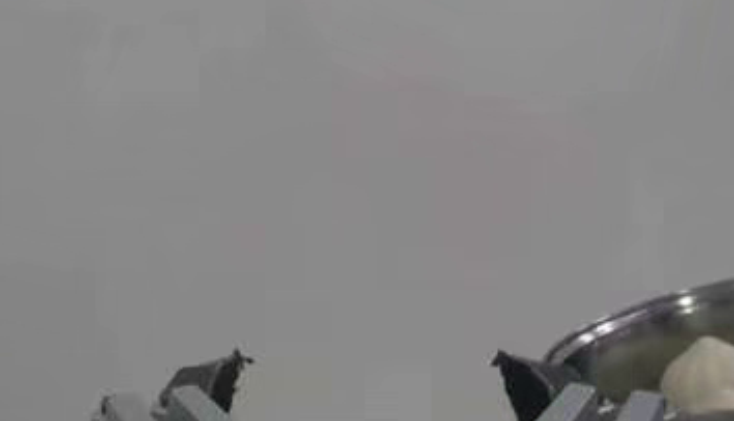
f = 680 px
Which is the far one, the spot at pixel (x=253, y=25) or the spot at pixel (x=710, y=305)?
It's the spot at pixel (x=253, y=25).
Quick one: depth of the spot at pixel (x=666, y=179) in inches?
The camera is 28.6 inches from the spot at pixel (x=666, y=179).
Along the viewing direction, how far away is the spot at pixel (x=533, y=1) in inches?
I'd say 26.9 inches.
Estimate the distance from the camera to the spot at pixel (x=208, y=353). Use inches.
It's roughly 27.4 inches from the lens.
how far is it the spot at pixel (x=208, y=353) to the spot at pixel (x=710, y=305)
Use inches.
Just about 18.2 inches.
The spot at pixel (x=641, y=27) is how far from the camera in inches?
About 27.9 inches.
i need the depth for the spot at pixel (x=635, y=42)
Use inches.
I'd estimate 28.0 inches.
